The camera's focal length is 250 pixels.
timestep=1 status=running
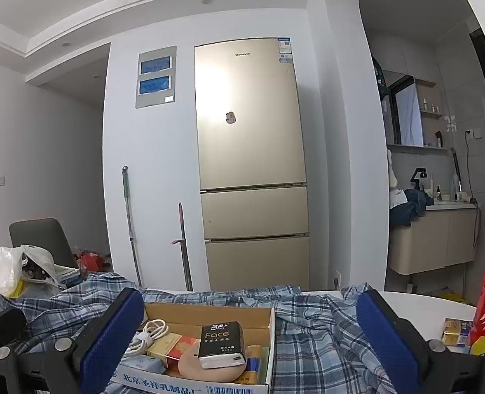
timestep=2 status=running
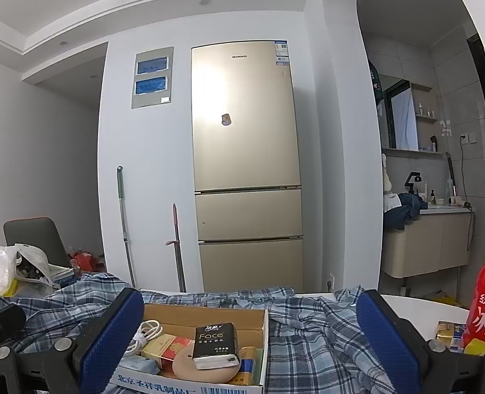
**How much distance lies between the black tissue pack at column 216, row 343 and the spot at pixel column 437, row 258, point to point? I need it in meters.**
About 1.62 m apart.

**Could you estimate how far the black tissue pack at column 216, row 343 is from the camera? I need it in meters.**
It's about 0.24 m away.

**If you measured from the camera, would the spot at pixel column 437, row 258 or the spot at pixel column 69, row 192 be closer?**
Should be the spot at pixel column 437, row 258.

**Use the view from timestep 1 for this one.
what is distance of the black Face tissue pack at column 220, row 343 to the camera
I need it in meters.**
Depth: 0.24 m.

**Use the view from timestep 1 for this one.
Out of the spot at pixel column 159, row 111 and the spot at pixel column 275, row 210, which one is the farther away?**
It would be the spot at pixel column 159, row 111.

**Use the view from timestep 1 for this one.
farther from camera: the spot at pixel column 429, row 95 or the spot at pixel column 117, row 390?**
The spot at pixel column 429, row 95 is the more distant one.

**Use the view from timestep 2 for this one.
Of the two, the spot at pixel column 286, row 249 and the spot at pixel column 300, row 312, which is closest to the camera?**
The spot at pixel column 300, row 312, I think.

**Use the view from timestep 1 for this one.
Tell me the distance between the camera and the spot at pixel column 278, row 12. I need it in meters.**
The spot at pixel column 278, row 12 sits about 1.66 m away.

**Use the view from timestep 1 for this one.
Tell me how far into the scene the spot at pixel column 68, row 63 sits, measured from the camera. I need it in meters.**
About 1.92 m.

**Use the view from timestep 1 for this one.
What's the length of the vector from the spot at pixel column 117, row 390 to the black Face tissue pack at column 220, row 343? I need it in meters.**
Looks like 0.15 m.

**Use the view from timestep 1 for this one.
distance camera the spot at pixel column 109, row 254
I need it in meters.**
Around 3.38 m.

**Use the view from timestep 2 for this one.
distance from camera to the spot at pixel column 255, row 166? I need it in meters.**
1.21 m or so.

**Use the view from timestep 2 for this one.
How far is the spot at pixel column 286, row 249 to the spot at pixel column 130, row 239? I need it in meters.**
It comes to 1.20 m.

